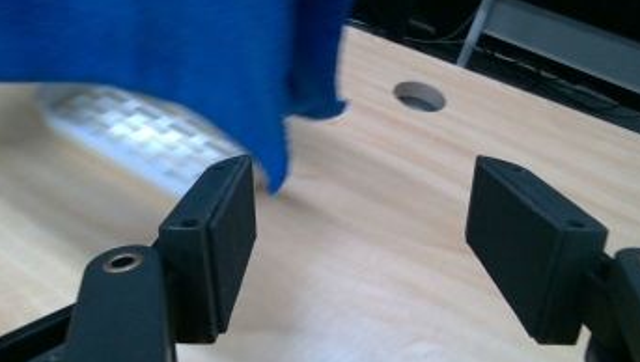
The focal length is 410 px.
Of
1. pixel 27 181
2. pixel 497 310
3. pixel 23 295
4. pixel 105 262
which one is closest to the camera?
pixel 105 262

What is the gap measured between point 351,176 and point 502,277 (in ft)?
0.644

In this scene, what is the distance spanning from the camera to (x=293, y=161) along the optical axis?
0.947ft

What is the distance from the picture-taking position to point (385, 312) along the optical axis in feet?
0.706

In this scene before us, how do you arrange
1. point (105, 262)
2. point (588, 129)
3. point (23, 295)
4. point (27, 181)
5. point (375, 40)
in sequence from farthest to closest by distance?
1. point (375, 40)
2. point (588, 129)
3. point (27, 181)
4. point (23, 295)
5. point (105, 262)

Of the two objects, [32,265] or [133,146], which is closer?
[32,265]

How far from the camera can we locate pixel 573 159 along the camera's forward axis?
333 mm

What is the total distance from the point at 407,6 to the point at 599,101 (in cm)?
95.7

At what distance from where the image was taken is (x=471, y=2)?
5.694ft

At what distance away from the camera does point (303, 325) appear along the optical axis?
205 mm

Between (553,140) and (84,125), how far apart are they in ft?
1.205

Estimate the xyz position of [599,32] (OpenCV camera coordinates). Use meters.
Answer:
(0.925, -0.490, 1.297)

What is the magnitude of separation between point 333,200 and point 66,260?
0.504 ft

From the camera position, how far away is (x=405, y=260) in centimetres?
24.0

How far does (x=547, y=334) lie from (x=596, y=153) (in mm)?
332

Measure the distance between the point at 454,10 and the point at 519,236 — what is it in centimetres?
197.0

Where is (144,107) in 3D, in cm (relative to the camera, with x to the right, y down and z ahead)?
(-12.5, -5.3, 28.9)

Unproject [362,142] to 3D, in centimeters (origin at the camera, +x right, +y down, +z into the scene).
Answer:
(3.4, -3.0, 31.4)

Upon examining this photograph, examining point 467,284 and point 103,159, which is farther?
point 103,159

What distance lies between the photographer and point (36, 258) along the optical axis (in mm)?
213

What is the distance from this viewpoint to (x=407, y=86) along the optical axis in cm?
38.9

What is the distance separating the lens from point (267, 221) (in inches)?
9.79

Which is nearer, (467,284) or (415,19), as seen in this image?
(467,284)
